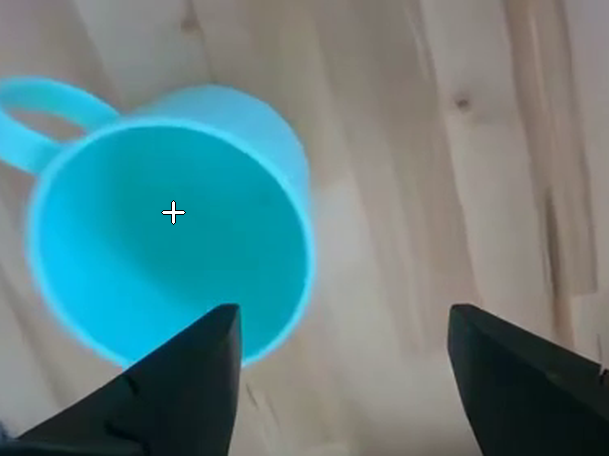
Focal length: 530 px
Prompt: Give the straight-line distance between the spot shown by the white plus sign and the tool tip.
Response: 14.9 cm

